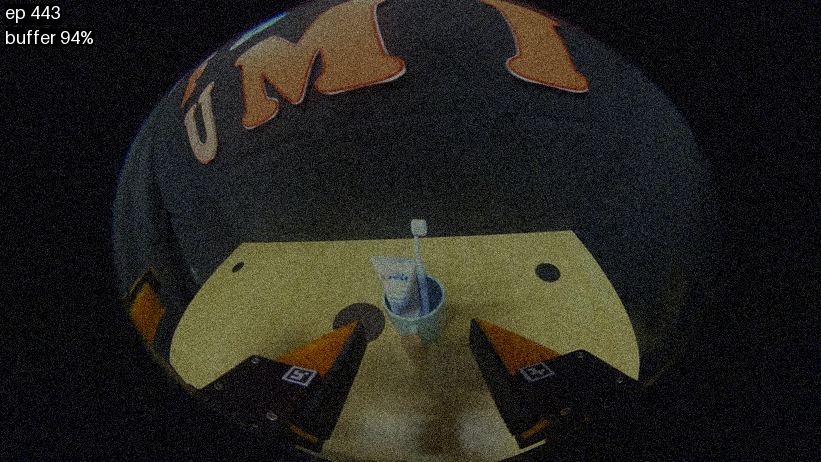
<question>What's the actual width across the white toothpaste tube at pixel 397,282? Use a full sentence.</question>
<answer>To fit around the white toothpaste tube at pixel 397,282, the fingers should spread 3.5 cm.</answer>
